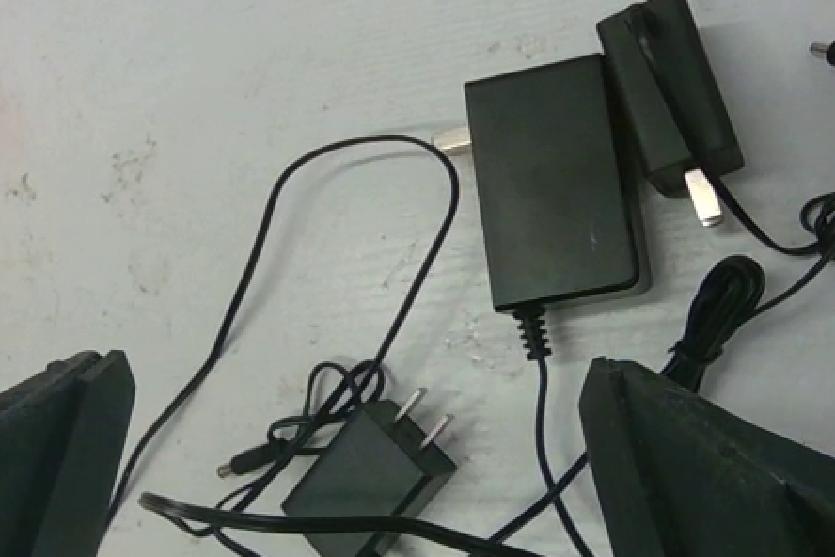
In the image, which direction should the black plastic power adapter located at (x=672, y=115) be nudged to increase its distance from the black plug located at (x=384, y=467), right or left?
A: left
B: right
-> B
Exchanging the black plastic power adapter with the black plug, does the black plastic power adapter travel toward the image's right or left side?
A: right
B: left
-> B
